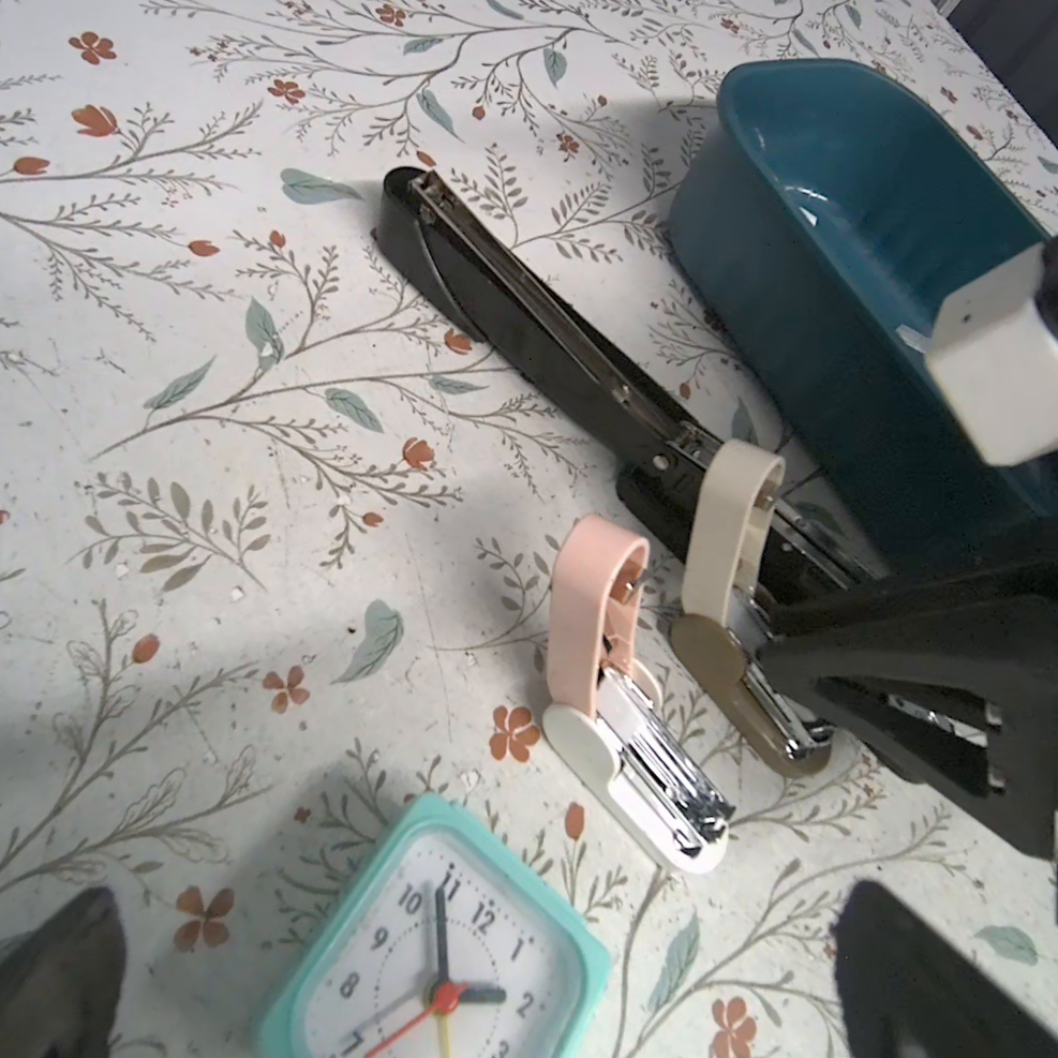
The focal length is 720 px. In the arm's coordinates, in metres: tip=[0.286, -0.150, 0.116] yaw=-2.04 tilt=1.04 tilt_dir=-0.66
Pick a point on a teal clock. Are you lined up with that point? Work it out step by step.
Teal clock: at (430, 1014)
Where the gripper would land if lowered vertically: (359, 954)
Error right in the image ≈ 0.017 m
Error up in the image ≈ -0.011 m
Image right, in the arm's axes = (cos(yaw), sin(yaw)) = (cos(-2.04), sin(-2.04)) = (-0.452, -0.892)
Image up, in the arm's axes = (-sin(yaw), cos(yaw)) = (0.892, -0.452)
Move = error right × image right + error up × image up = 0.017 × (-0.452, -0.892) + (-0.011) × (0.892, -0.452) = (-0.017, -0.010) m
Goal = tip + move = (0.286, -0.150) + (-0.017, -0.010) = (0.269, -0.160) m
Distance to move = √((-0.017)² + (-0.010)²) = 0.01972 m
Lined up (within 0.02 m)? 0.01972 < 0.02, so yes
